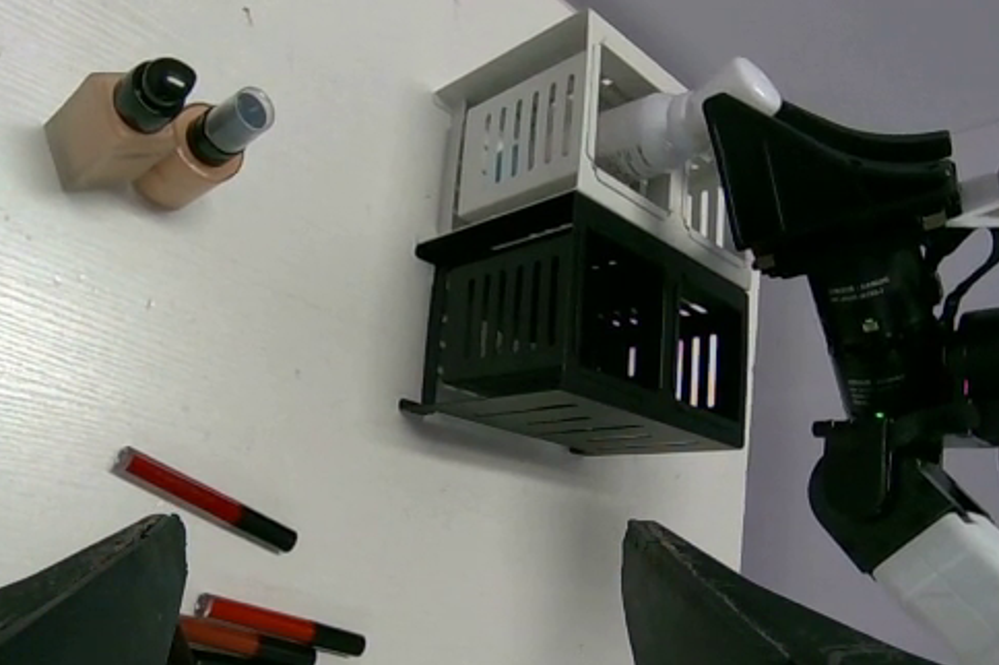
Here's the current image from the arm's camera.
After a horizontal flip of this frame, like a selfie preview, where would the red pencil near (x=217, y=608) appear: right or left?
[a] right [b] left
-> a
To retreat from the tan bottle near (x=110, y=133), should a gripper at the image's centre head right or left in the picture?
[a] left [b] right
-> b
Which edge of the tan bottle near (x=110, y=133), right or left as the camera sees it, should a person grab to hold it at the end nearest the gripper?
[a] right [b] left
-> a
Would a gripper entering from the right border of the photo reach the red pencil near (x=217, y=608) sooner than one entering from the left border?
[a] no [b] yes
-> a
